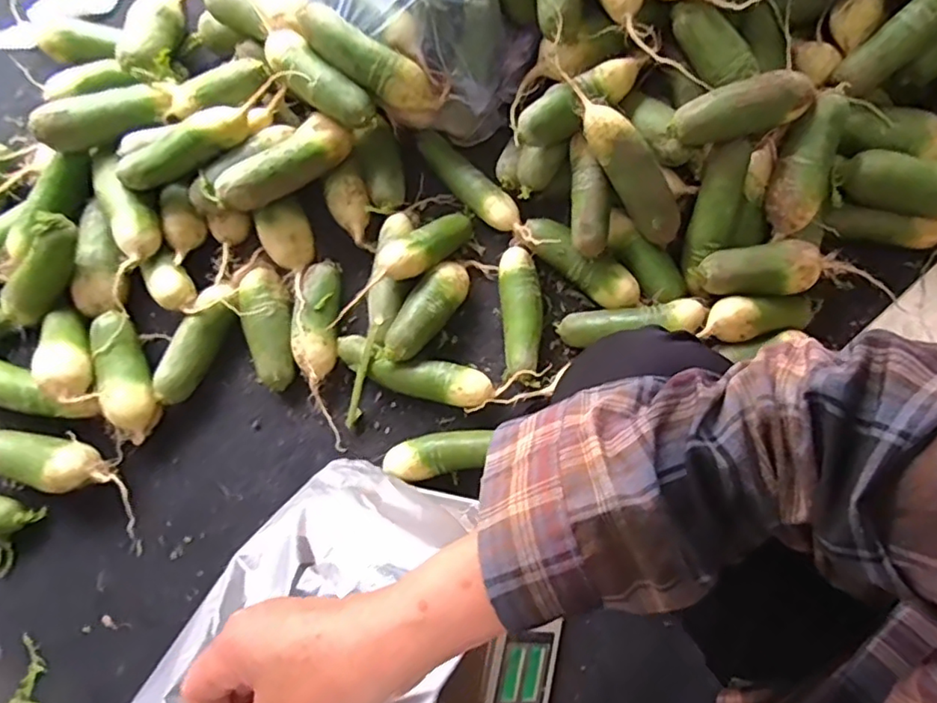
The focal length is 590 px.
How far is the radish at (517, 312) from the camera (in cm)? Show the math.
Edges: (517, 246), (525, 372)
Actual size ≈ 16.5 cm
Size in the image = sqrt((525 - 517)^2 + (372 - 246)^2) = 126 px
Depth = focal length * actual size / size in the image = 590 * 16.5 / 126 = 77.3 cm
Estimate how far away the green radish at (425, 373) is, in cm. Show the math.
Edges: (337, 352), (493, 395)
Actual size ≈ 21.0 cm
Size in the image = sqrt((493 - 337)^2 + (395 - 352)^2) = 162 px
Depth = focal length * actual size / size in the image = 590 * 21.0 / 162 = 76.5 cm
